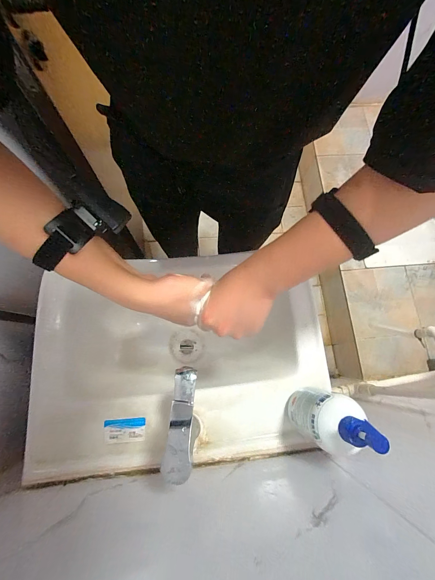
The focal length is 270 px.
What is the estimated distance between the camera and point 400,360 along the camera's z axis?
1.063m

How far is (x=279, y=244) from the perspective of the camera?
30.6 centimetres

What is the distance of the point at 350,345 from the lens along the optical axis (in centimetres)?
109.1

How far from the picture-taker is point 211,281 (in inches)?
13.96

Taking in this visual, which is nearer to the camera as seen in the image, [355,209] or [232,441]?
[355,209]

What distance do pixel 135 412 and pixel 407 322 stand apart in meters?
1.139

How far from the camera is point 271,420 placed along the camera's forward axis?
435 millimetres

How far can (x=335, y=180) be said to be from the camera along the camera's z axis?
128.0 cm

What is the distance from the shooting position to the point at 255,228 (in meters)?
0.717

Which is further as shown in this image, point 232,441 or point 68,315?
point 68,315

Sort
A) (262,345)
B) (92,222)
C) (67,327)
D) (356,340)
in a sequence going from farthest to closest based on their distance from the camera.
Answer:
(356,340), (262,345), (67,327), (92,222)

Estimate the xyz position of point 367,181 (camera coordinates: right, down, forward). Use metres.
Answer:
(0.140, -0.101, 0.249)

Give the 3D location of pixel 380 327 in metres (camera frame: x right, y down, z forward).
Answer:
(0.674, 0.156, 1.098)

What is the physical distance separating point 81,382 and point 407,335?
1.187 metres

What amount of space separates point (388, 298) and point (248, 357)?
89.5 cm

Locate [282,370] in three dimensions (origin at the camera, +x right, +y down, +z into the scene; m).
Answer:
(0.116, 0.144, 0.474)

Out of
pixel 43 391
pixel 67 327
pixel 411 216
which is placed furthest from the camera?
pixel 67 327

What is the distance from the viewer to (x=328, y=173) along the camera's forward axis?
1.283 m

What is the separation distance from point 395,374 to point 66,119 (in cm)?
133.1

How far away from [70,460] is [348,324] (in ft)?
3.468

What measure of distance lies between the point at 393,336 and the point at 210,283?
1057 mm

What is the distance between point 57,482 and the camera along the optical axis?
1.269 feet

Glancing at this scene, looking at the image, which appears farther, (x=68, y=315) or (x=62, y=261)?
(x=68, y=315)
